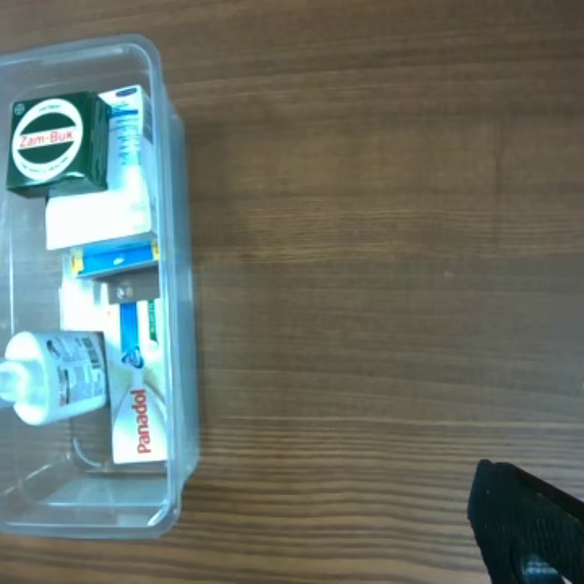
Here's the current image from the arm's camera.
Suppose a camera move to centre the container at pixel (59, 492) is too small. Which side of centre will the container at pixel (59, 492) still be on, right or left?
A: right B: left
B
Which side of the photo is the green Zam-Buk box at pixel (62, 122) on, left or right?
A: left B: right
A
For the green Zam-Buk box at pixel (62, 122) to come late in a sideways sweep across the picture, which side should the sweep start on, left or right?
A: right B: left
A
